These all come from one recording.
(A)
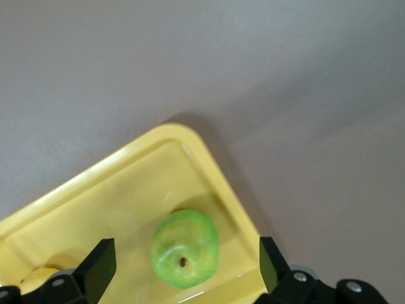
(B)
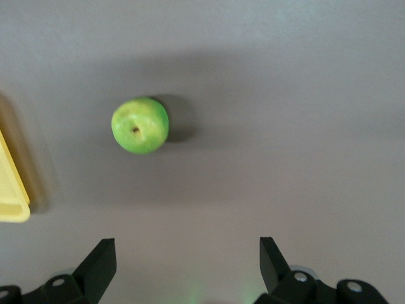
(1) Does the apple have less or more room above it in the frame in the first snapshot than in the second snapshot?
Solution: more
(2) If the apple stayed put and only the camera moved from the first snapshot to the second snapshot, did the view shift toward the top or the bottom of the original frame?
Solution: the bottom
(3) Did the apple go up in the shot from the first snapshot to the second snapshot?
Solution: yes
